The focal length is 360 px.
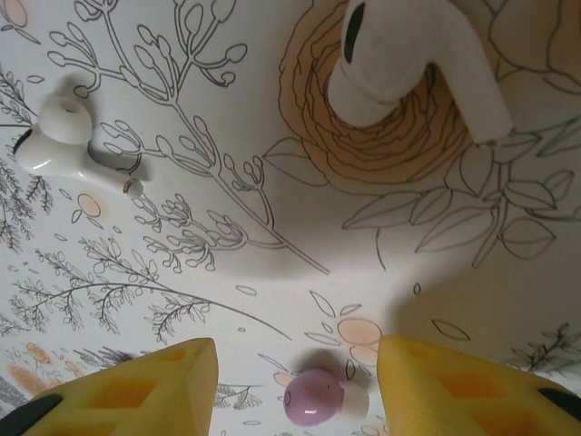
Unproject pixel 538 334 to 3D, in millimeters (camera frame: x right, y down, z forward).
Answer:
(57, 27, 81)

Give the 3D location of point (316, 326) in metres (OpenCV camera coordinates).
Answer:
(0.007, 0.033, 0.106)

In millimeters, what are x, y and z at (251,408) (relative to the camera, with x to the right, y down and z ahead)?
(-17, 79, 147)

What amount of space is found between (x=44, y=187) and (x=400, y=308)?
0.395ft

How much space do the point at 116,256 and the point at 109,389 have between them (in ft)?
0.211

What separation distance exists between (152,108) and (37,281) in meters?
0.120

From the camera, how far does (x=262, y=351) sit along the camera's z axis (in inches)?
4.83

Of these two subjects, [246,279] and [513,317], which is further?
[246,279]

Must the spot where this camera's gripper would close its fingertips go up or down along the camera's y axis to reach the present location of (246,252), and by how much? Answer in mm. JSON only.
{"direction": "up", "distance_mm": 26}

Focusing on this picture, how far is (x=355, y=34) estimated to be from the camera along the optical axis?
5.4 cm

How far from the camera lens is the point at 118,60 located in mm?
83

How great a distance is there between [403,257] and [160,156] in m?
0.067

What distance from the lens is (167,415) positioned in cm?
6.1

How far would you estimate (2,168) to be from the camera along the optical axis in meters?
0.122

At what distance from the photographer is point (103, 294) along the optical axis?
14.2cm

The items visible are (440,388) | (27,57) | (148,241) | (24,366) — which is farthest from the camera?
(24,366)

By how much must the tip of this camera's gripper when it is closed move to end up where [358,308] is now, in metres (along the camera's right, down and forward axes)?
(0.016, -0.011, 0.003)

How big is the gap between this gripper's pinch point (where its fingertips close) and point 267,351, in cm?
3.2

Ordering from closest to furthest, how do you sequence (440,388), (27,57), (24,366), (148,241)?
(440,388), (27,57), (148,241), (24,366)

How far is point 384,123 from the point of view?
0.069m

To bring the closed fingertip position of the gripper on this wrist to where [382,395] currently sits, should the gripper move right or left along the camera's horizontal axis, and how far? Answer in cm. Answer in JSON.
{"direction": "right", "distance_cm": 2.2}

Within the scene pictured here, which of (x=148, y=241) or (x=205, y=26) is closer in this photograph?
(x=205, y=26)

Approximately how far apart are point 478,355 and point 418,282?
0.027 m

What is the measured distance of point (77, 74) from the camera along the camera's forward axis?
89mm

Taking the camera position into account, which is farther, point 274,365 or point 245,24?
point 274,365

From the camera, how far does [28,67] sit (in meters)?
0.094

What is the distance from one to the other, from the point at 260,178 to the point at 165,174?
0.029m
